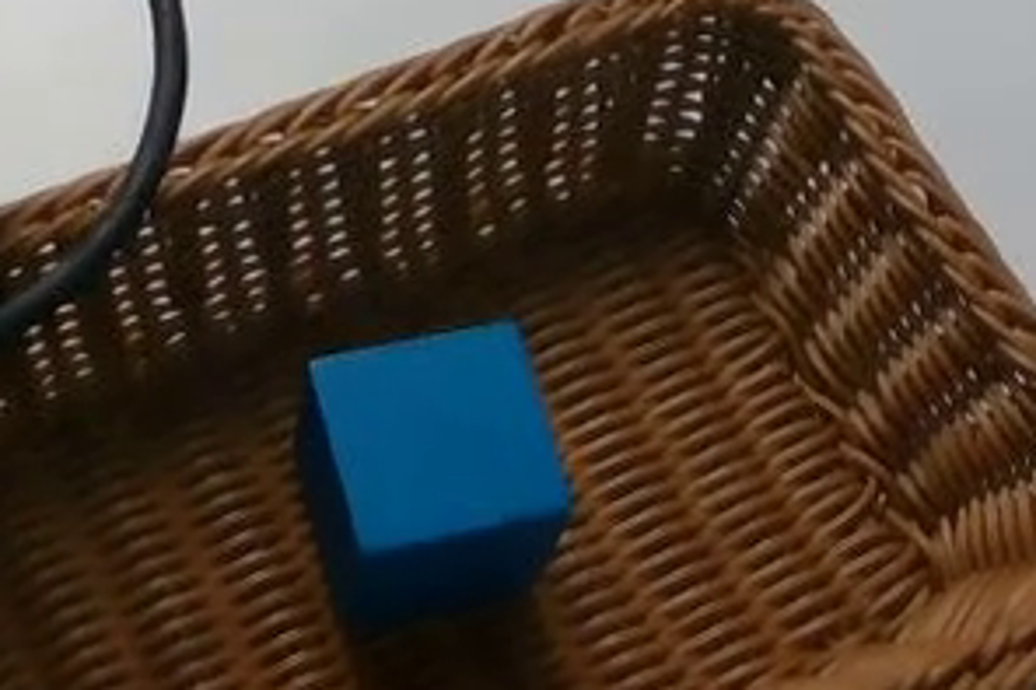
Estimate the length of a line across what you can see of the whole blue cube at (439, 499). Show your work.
Physical size ≈ 6.8 cm
Edges: (403, 342), (464, 608)
Apparent size = √((464 - 403)² + (608 - 342)²) = 273 px
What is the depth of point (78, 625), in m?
0.51
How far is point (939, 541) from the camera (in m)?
0.54
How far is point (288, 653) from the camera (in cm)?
51.3
